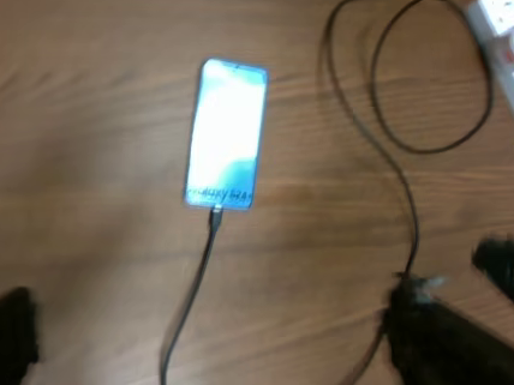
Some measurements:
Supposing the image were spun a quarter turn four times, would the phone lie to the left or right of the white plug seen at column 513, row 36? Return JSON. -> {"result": "left"}
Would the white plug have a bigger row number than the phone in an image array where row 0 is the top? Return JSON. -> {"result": "no"}
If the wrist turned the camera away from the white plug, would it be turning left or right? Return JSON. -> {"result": "left"}
